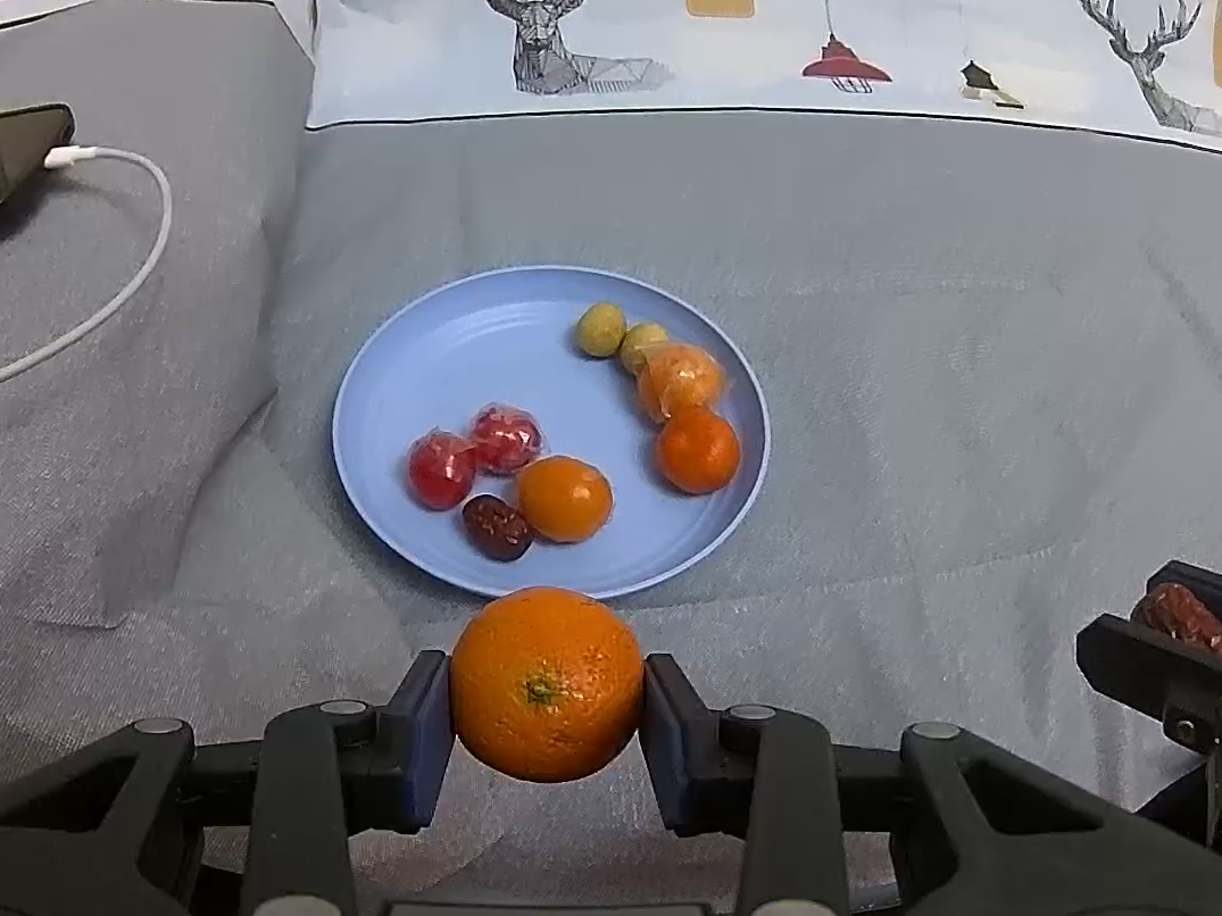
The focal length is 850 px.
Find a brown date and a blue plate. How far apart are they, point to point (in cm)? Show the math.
Brown date: at (1173, 608), depth ≈ 15.0 cm
Blue plate: at (497, 335), depth ≈ 43.8 cm
Offset in the image plane ≈ 19.6 cm
Depth offset = 43.8 − 15.0 = 28.8 cm
Distance = √(offset in the image plane² + depth offset²) = √(19.6² + 28.8²) = 34.8 cm
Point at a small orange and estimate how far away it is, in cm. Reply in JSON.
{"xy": [548, 664], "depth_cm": 13.6}
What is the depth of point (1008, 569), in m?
0.356
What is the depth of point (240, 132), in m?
0.389
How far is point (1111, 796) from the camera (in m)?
0.285
